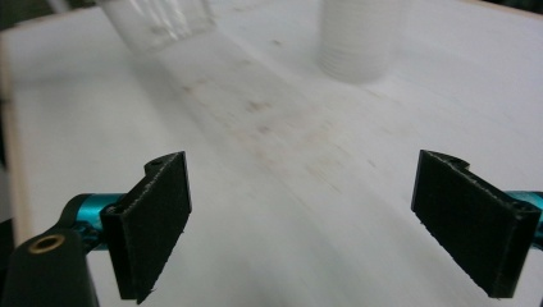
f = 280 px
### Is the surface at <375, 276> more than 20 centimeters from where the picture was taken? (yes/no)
No

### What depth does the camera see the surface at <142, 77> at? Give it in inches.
The camera is 11.5 inches from the surface at <142, 77>.

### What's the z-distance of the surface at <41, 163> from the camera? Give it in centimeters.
Looks like 21.5 centimeters.

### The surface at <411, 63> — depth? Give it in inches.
Around 10.6 inches.

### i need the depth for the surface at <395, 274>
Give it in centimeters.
It's about 13.9 centimeters away.

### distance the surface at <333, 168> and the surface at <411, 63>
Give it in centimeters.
15.8 centimeters

